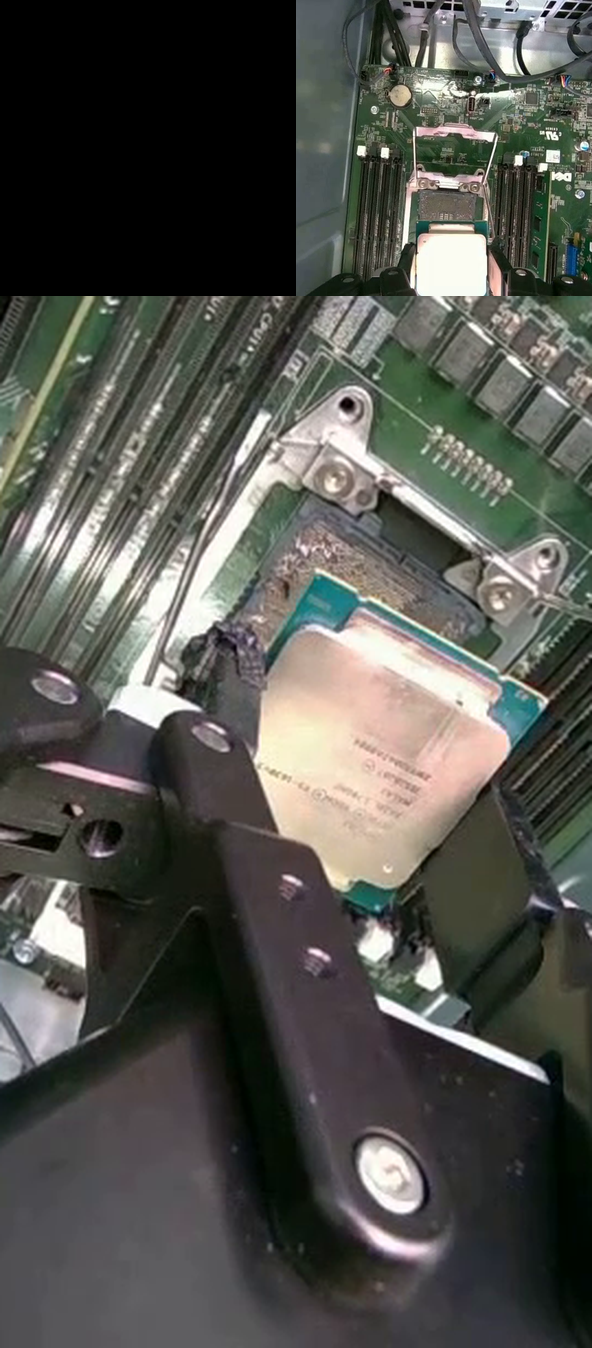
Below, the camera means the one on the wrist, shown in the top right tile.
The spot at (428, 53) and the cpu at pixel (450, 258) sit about 194 mm from each other.
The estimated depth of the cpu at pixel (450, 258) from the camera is 147 mm.
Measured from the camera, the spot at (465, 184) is 218 mm away.
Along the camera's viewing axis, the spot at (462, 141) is 228 mm out.
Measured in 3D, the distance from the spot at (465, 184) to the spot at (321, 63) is 146 mm.
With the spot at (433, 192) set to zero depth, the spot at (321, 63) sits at -62 mm.
